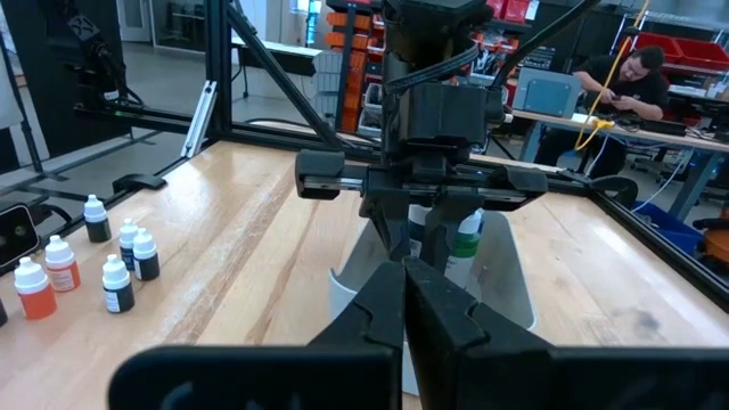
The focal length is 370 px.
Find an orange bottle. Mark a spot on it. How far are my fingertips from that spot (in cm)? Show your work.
Where the fingertips would meet: pixel (402, 269), depth ≈ 10.9 cm
Orange bottle: pixel (34, 288), depth ≈ 26.8 cm
Forward = object depth - fingertip depth = 26.8 - 10.9 = 15.9 cm
Right of the fingertips ≈ -25.3 cm
Down from the fingertips ≈ 4.1 cm
Straight-line distance = √(forward² + right² + down²) = √(15.9² + (-25.3)² + 4.1²) = 30.2 cm
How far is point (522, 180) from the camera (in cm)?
26.7
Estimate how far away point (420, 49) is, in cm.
25.1
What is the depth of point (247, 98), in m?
3.719
